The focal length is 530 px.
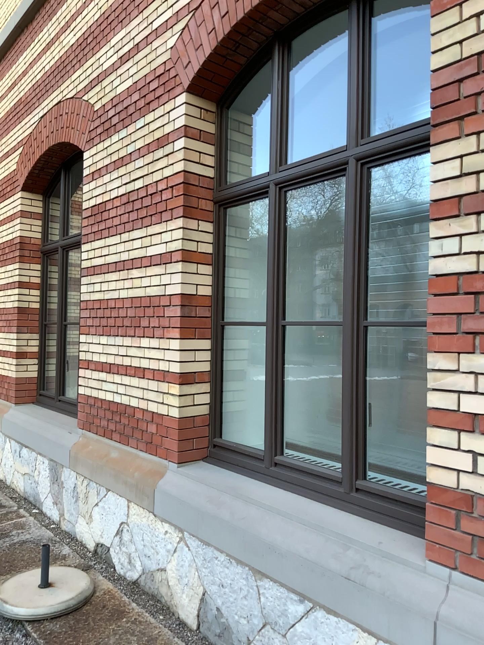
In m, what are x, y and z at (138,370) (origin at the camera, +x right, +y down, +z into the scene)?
(-0.71, 0.38, 3.73)

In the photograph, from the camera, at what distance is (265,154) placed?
146 inches

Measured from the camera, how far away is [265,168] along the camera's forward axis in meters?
3.69

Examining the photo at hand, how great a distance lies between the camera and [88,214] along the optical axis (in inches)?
185

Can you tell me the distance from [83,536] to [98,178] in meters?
2.86

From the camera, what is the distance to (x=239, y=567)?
2.70m

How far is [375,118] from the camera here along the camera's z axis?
2.62 metres

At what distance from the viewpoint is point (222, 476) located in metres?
3.10

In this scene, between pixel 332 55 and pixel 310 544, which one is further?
pixel 332 55

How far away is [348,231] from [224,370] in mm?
1586

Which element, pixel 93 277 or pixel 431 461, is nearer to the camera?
pixel 431 461

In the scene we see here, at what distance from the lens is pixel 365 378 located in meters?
2.59

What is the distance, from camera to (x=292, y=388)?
300 cm

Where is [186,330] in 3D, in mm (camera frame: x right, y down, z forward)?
(-343, 92, 3357)

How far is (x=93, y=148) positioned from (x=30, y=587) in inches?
132

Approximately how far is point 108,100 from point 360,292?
2.86 metres

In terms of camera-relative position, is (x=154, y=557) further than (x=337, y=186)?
Yes

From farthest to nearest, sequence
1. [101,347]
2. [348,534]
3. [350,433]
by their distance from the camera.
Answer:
[101,347] > [350,433] > [348,534]

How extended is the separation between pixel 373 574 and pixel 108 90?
391cm

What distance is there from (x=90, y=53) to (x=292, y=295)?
293 centimetres

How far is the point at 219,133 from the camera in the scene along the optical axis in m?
3.53

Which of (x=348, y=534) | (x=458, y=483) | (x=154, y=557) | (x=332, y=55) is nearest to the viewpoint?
(x=458, y=483)

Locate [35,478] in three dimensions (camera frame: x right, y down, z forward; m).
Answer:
(-1.87, 1.48, 4.85)
